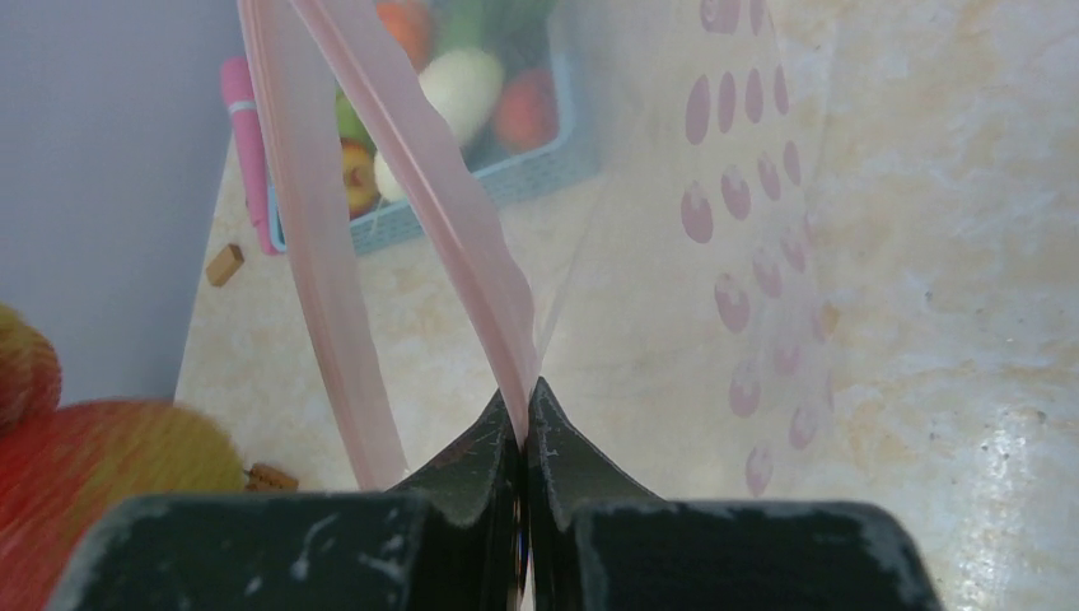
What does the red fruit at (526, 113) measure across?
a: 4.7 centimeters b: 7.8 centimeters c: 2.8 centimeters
a

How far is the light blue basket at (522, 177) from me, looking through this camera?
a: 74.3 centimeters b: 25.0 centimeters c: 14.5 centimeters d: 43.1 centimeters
d

